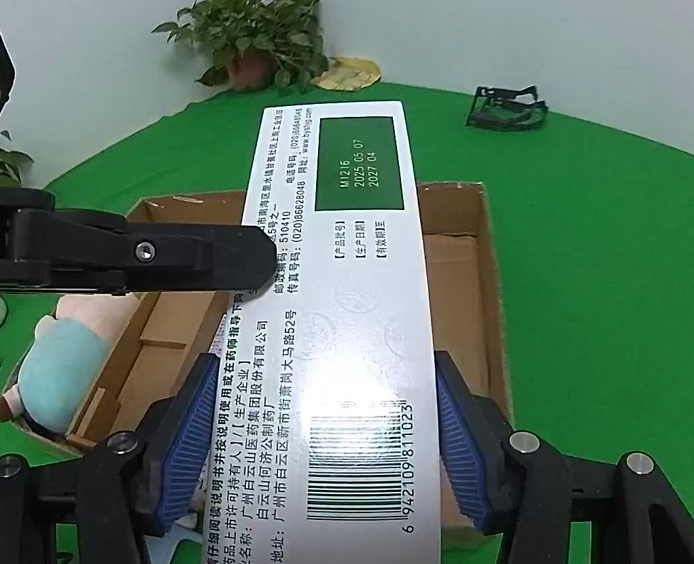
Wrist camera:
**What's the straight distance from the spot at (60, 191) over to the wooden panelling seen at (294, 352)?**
not found

**i need the depth for the green table seen at (629, 295)**
49 cm

**Is a potted plant visible? (yes/no)**
yes

